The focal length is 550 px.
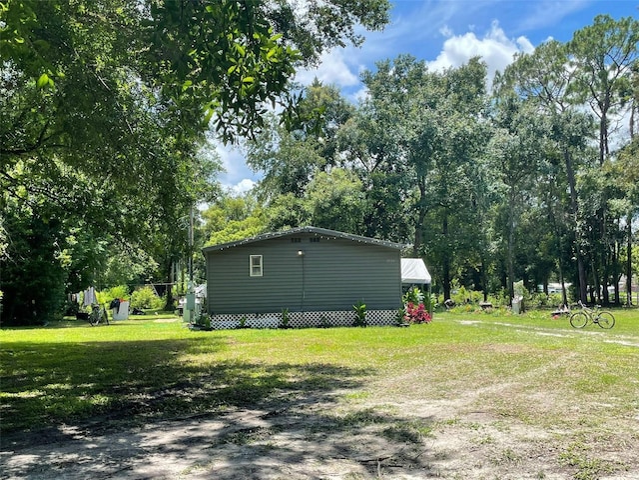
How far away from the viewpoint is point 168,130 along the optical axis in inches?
325

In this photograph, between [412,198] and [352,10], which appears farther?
[412,198]

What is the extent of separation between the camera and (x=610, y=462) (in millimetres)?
4027

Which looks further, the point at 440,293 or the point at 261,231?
the point at 440,293

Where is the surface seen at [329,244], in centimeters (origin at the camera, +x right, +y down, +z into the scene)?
(37, 16, 1948)

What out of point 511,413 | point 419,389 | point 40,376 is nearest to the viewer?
point 511,413

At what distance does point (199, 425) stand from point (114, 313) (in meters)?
23.4

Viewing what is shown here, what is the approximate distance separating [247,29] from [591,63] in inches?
1532

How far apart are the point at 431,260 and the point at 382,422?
112 ft

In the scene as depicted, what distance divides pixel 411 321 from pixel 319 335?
19.8 feet

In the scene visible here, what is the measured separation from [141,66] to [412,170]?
28.6 meters

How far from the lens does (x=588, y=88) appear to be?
3719 cm

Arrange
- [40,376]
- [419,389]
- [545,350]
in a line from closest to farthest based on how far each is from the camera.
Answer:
[419,389]
[40,376]
[545,350]

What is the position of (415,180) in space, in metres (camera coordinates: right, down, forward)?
(6.16, -3.80, 35.00)

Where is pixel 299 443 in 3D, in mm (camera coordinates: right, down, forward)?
(-173, 1718, 4625)

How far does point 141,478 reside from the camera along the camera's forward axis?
373 cm

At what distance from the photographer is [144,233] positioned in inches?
401

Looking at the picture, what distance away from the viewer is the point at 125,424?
543 centimetres

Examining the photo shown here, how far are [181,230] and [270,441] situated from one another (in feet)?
20.4

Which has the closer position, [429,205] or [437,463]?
[437,463]

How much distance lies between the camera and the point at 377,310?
19.8 m

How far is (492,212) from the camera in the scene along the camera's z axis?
39969mm

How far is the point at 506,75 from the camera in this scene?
3972cm
